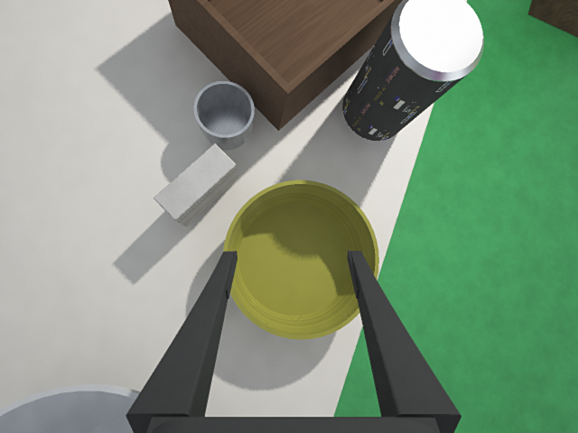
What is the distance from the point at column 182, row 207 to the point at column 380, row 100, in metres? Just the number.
0.175

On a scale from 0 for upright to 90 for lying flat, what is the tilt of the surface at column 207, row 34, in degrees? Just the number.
0

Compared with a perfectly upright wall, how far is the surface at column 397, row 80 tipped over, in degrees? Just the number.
0

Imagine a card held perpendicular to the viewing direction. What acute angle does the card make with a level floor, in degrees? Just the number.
10

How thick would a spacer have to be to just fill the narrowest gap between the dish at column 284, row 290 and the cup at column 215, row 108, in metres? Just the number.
0.050

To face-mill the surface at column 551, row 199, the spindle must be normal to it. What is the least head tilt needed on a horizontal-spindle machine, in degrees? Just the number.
90

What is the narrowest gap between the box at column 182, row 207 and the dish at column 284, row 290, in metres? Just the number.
0.026

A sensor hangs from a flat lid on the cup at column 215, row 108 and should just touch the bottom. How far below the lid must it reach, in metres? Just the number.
0.037

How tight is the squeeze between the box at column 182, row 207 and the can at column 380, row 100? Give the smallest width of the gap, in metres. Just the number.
0.120

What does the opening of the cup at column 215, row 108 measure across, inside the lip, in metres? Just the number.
0.044

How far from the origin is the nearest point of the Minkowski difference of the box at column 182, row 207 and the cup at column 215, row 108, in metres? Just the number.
0.008

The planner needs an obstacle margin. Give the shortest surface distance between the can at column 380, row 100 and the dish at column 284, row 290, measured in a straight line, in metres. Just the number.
0.071

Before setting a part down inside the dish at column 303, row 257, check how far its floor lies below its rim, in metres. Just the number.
0.040

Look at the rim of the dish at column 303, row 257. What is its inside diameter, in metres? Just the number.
0.120

